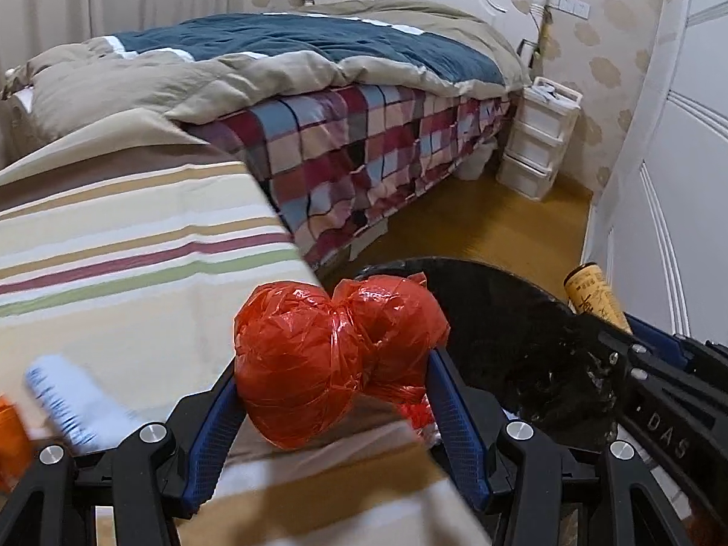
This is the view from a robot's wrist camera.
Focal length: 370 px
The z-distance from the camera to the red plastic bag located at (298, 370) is 0.091 metres.
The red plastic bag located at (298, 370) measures 0.036 metres across.
